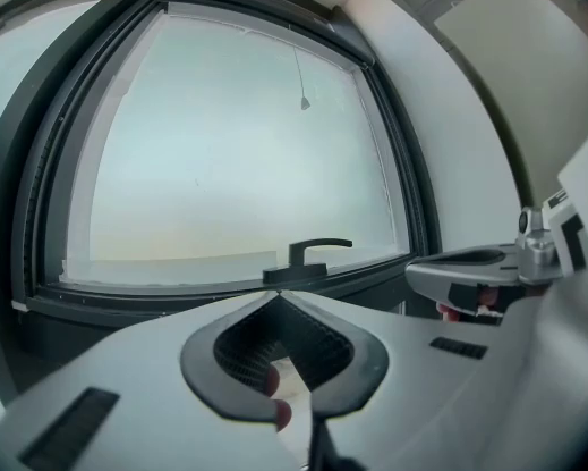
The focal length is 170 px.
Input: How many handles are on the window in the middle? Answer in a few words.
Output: Just one
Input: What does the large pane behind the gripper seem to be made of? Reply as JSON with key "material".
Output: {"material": "frosted glass"}
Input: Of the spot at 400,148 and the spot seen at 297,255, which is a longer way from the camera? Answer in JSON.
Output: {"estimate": "spot at 400,148"}
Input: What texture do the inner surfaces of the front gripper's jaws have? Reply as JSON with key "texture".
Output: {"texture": "ridged or grid-like"}
